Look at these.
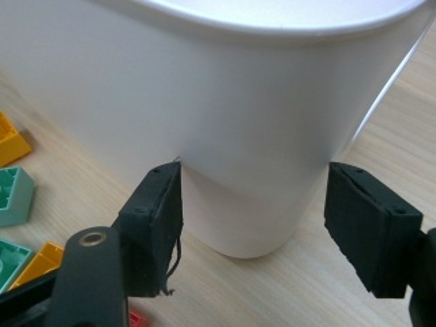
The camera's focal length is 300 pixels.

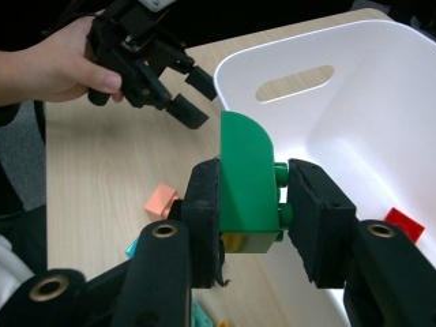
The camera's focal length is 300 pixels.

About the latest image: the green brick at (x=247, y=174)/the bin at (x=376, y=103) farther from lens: the bin
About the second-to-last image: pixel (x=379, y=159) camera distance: 21.8 cm
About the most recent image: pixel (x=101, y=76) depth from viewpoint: 27.0 cm
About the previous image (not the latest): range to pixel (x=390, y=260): 6.6 cm
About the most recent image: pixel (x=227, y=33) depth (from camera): 92.5 cm
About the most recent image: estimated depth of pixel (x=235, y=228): 9.2 cm
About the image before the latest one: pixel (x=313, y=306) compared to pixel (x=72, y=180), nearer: pixel (x=313, y=306)
